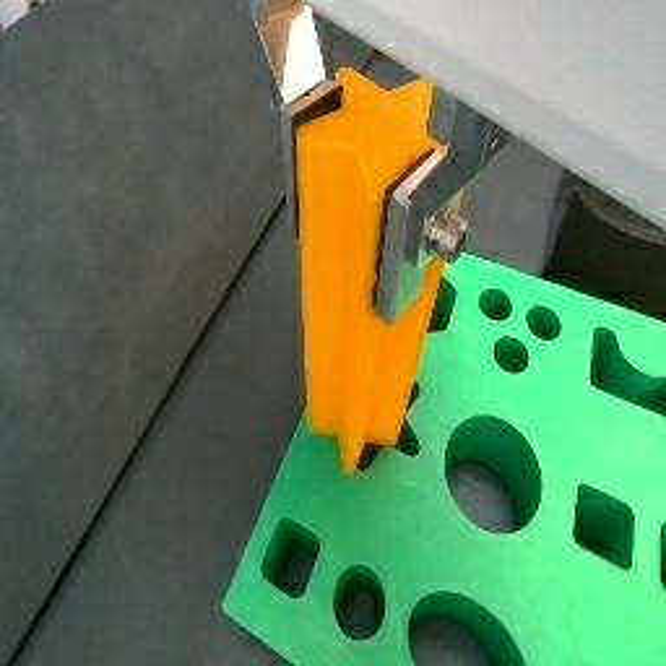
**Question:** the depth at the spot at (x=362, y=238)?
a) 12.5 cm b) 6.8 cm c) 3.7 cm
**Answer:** a

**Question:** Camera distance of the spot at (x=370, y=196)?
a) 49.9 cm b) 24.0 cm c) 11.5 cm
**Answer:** c

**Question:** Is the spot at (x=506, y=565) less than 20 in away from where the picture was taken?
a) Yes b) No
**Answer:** a

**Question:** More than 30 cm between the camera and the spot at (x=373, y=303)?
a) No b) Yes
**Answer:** a

